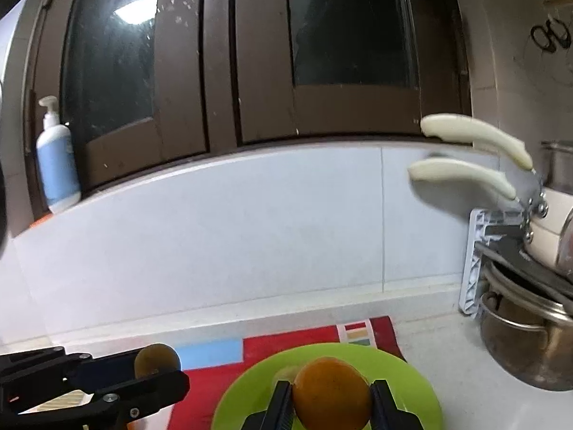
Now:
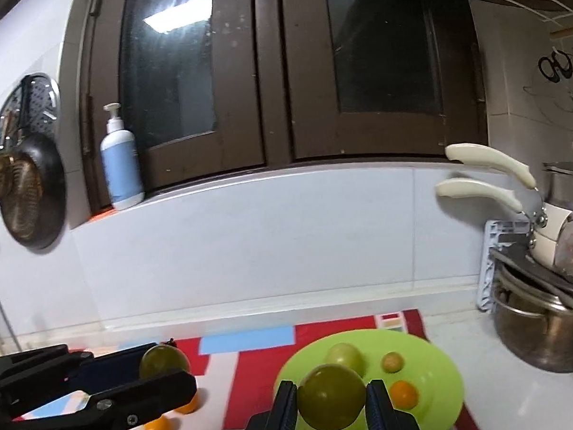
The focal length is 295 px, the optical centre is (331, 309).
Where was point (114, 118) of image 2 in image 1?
[49, 113]
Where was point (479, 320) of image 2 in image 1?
[462, 327]
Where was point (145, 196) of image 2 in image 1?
[81, 196]
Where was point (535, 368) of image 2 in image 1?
[528, 385]
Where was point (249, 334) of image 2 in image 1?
[192, 350]
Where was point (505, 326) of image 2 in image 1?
[494, 336]
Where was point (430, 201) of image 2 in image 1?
[403, 187]
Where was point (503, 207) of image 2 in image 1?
[492, 193]
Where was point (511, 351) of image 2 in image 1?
[500, 366]
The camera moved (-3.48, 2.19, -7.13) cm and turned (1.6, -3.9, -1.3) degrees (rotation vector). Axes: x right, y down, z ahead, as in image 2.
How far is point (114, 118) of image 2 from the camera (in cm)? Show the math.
Match in image 1: (49, 113)
Lens distortion: too large to triangulate
Depth by eye ≈ 29.9 cm
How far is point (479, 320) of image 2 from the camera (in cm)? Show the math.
Match in image 1: (462, 327)
Lens distortion: too large to triangulate
Depth by eye ≈ 46.0 cm
